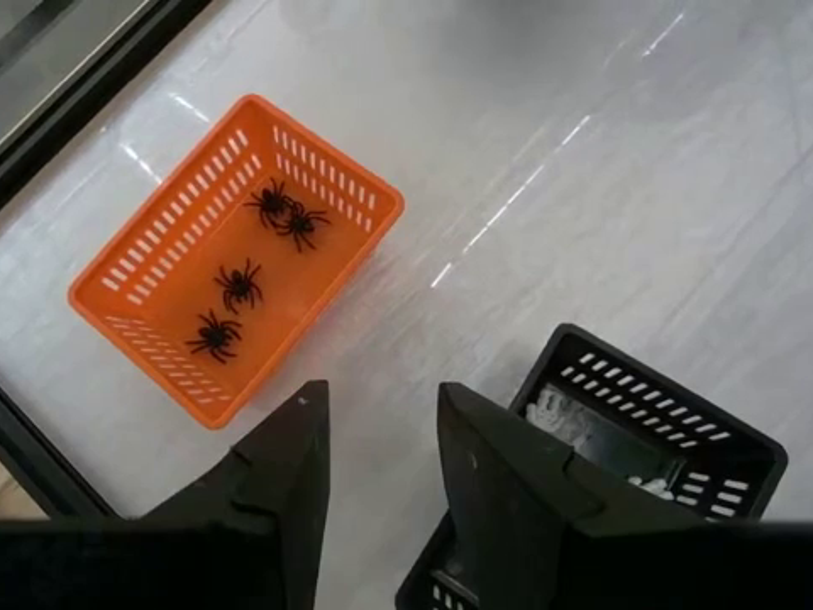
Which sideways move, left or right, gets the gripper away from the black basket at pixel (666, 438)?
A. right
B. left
B
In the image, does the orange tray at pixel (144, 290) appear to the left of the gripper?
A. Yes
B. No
A
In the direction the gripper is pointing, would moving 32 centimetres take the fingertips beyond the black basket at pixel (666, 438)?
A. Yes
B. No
A
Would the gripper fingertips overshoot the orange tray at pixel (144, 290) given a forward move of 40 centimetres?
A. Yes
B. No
A
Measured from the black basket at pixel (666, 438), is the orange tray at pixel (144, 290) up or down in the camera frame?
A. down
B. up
B
